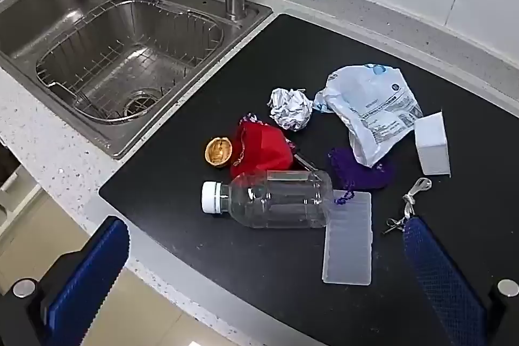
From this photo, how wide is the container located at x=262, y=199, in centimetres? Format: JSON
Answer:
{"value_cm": 5.5}
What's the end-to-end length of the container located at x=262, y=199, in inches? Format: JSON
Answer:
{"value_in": 5.0}
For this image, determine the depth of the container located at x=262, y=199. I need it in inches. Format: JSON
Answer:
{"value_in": 12.1}
